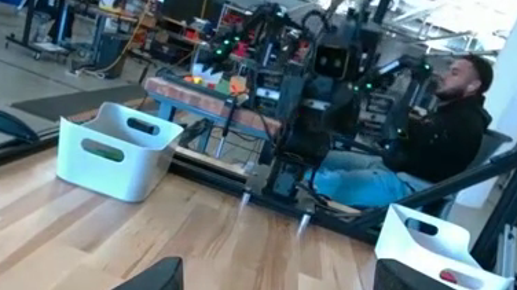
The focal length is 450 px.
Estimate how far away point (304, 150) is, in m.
0.730
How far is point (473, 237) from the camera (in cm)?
87.9
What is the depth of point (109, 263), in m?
0.452
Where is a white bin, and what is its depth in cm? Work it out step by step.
Position in the image: (415, 253)
Edges: (383, 227), (512, 282)
Size in the image = sqrt((512 - 383)^2 + (282 - 227)^2) = 140 px
True size ≈ 19.0 cm
Distance from the camera = focal length * true size / size in the image = 450 * 19.0 / 140 = 61.1 cm
